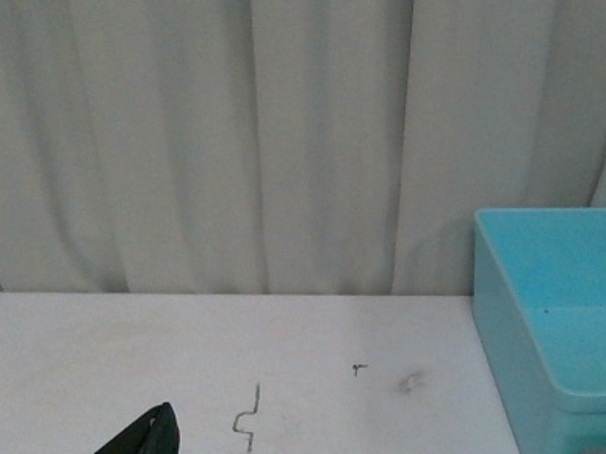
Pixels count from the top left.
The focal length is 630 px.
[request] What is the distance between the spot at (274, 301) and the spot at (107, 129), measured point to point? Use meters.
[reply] I'd say 0.208 m.
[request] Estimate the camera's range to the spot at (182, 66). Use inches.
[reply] Close to 19.2 in.
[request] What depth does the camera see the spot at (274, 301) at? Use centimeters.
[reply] About 59.1 cm.
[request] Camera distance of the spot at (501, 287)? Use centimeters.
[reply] About 44.1 cm from the camera.
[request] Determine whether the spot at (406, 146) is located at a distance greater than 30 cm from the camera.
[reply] yes
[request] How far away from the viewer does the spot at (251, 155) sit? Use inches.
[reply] I'd estimate 20.8 in.
